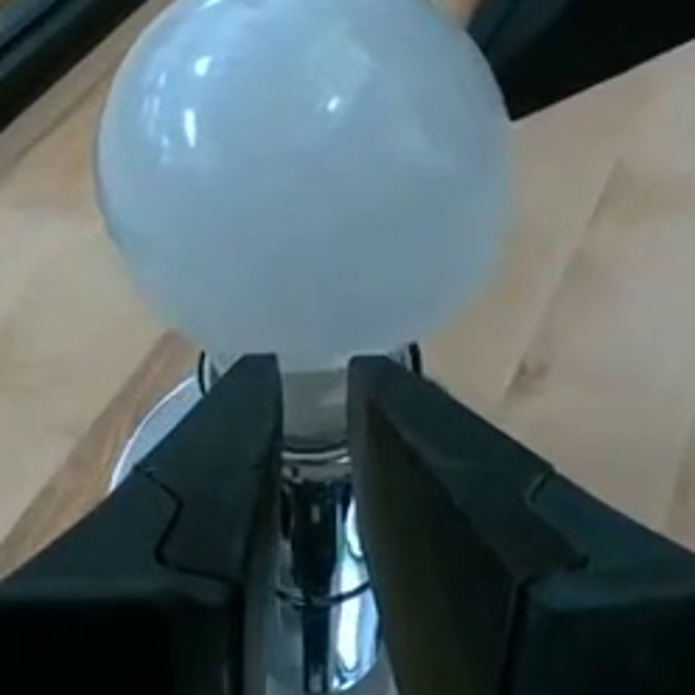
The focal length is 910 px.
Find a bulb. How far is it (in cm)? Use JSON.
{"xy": [301, 166], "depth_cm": 10.2}
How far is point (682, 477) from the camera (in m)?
0.226
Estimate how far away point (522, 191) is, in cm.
29.4
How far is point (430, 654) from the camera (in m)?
0.075
